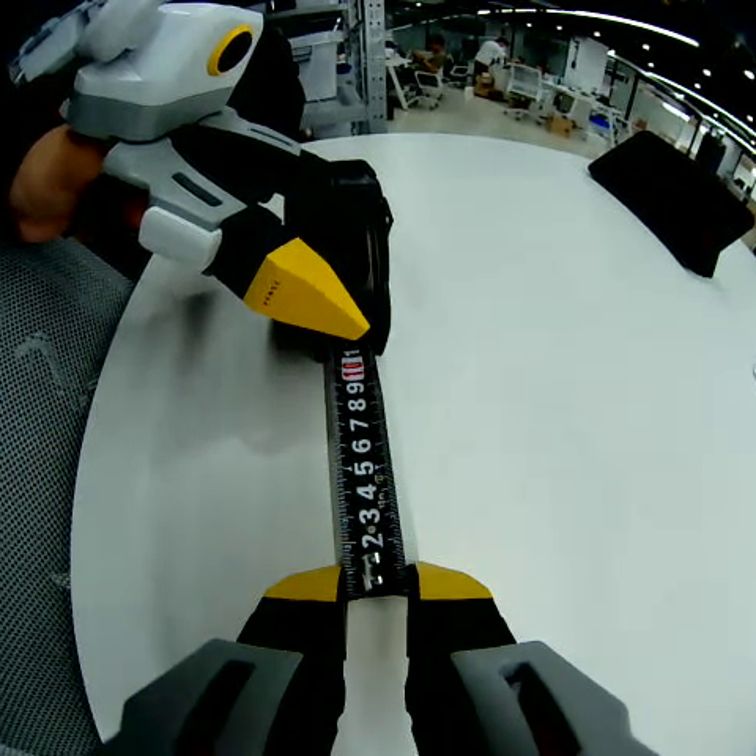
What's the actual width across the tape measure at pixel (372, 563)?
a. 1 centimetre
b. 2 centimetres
b.
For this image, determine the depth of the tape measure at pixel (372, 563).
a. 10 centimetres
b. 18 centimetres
a.
